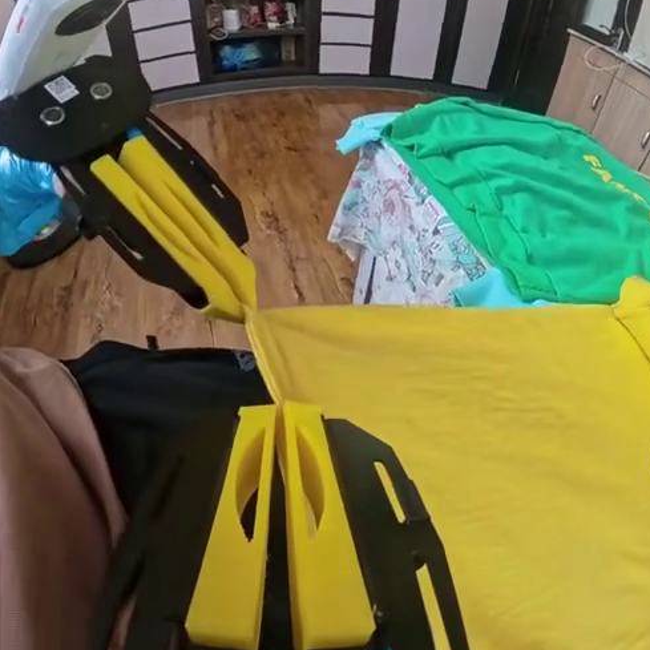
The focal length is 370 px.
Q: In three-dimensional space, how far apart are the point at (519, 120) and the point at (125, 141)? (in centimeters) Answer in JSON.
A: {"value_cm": 109.0}
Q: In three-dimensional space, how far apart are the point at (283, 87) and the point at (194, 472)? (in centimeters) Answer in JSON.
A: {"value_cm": 392.4}
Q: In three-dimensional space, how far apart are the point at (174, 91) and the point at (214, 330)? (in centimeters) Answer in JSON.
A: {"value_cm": 282.5}
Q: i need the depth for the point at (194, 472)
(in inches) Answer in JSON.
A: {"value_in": 3.1}
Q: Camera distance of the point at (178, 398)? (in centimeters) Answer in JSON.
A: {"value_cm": 25.4}
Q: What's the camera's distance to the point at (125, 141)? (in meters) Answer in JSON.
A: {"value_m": 0.154}
